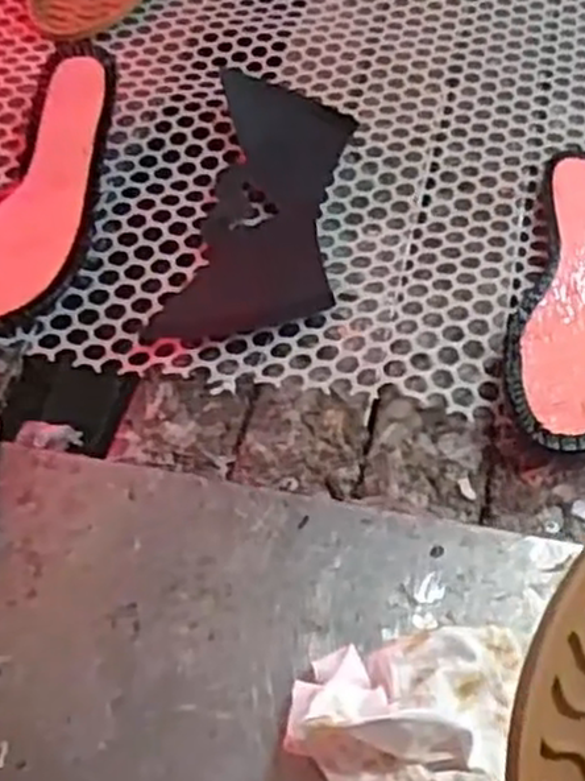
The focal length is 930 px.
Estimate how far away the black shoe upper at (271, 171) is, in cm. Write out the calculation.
Edges: (276, 84), (199, 341)
True span ≈ 16.5 cm
Span in the image = √((276 - 199)² + (341 - 84)²) = 268 px
Depth = focal length · true span / span in the image = 930 · 16.5 / 268 = 57.3 cm
